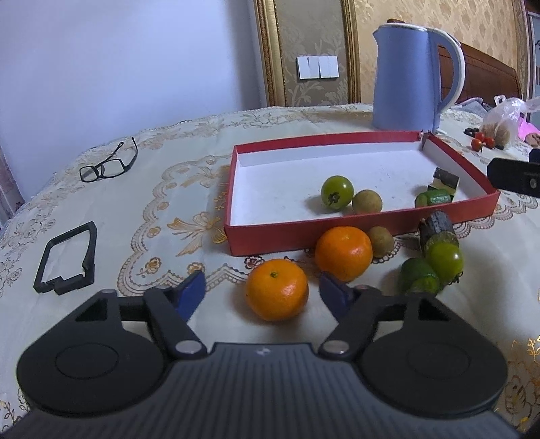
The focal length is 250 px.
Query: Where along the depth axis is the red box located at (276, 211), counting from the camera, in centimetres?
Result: 26.5 centimetres
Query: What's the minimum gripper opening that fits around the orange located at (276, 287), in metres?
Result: 0.040 metres
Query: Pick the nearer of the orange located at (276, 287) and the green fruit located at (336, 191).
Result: the orange
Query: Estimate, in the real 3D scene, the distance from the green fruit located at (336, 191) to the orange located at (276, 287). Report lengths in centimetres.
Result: 12.3 centimetres
